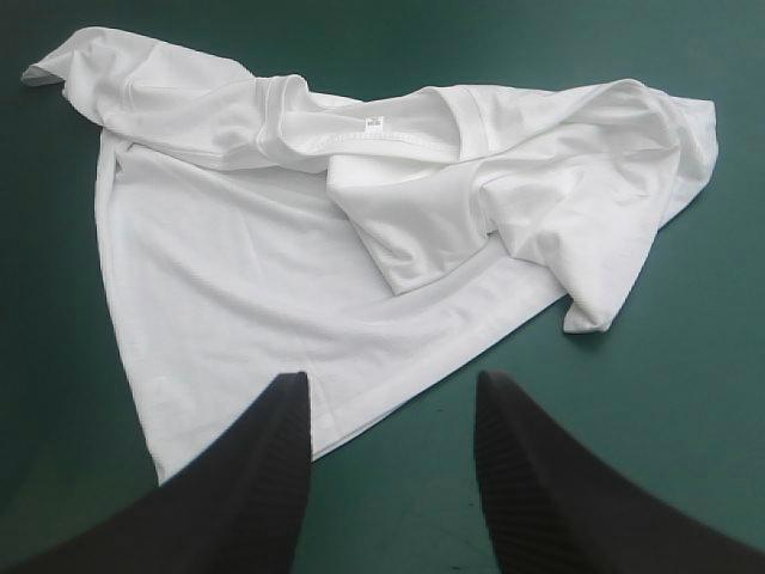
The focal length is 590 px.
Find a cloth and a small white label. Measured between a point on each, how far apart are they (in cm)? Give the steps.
Cloth: pixel (356, 244), depth ≈ 46.9 cm
Small white label: pixel (375, 124), depth ≈ 50.7 cm
Gap across the image ≈ 10.5 cm
Depth gap = 50.7 - 46.9 = 3.8 cm
Distance = √(gap across the image² + depth gap²) = √(10.5² + 3.8²) = 11.2 cm
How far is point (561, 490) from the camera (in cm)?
7.6
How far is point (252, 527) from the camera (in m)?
0.078
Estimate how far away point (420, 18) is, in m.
0.614
